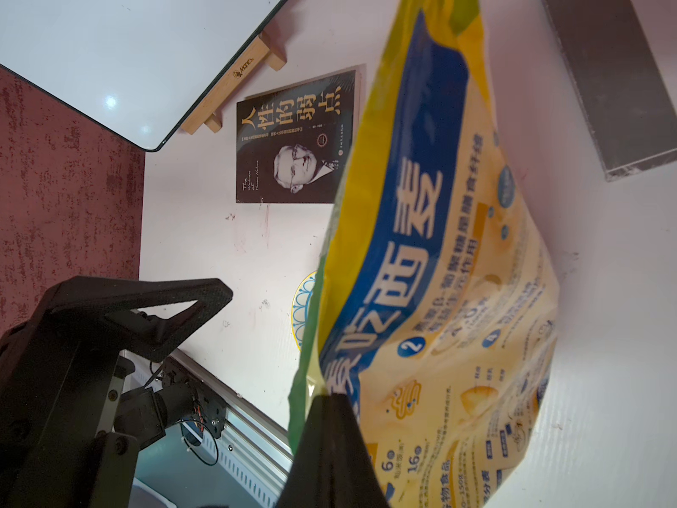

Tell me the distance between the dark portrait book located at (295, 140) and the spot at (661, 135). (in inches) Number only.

13.6

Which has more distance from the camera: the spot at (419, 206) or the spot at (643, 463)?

spot at (643, 463)

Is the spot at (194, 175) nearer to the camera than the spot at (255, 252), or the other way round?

spot at (255, 252)

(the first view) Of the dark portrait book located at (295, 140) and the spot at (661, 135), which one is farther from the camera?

dark portrait book located at (295, 140)

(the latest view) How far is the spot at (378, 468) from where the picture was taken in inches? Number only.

4.6

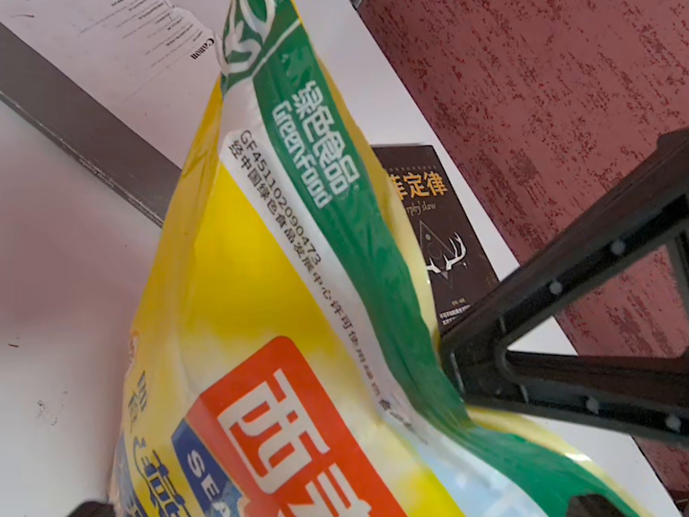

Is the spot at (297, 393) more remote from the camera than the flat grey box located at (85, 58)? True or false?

False

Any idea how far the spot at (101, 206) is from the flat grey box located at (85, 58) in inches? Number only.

4.7

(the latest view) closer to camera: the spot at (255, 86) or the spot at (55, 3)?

spot at (255, 86)

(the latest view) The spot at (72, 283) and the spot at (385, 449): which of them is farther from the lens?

spot at (72, 283)

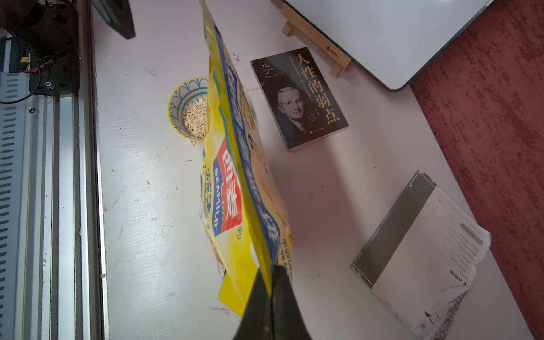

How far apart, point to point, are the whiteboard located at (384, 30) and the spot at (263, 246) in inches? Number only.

18.1

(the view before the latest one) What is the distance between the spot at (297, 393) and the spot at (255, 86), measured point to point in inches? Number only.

3.1

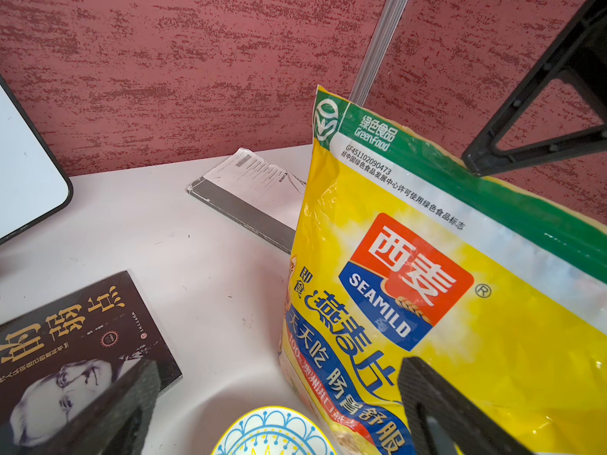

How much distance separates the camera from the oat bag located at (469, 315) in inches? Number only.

6.2

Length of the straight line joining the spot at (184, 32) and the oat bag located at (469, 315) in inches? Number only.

19.4

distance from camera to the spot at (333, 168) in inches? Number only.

7.5

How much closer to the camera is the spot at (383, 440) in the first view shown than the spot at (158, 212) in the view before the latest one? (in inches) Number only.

8.4

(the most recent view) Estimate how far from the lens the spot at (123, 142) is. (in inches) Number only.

16.9

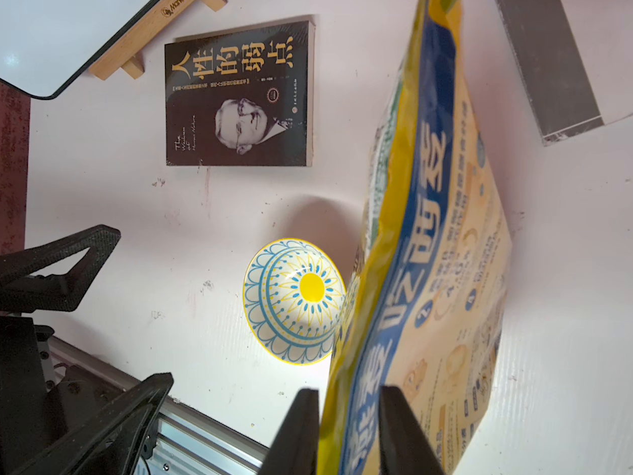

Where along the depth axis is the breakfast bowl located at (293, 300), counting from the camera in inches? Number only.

15.8

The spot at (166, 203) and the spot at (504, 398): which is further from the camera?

spot at (166, 203)

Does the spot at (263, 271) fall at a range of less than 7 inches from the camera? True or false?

False

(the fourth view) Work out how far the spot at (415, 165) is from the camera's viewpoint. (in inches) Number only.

6.6

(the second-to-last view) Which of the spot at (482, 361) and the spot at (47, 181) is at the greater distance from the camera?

spot at (47, 181)

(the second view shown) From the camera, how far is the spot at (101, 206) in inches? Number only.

14.5

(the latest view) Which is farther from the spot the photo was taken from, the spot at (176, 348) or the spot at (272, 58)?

spot at (176, 348)

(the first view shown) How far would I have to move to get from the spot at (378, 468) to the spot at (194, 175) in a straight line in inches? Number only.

21.4

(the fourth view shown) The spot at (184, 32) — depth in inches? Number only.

15.1

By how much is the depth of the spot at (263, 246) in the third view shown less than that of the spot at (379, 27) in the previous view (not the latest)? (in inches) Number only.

21.4

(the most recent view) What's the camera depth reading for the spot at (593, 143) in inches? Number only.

10.5

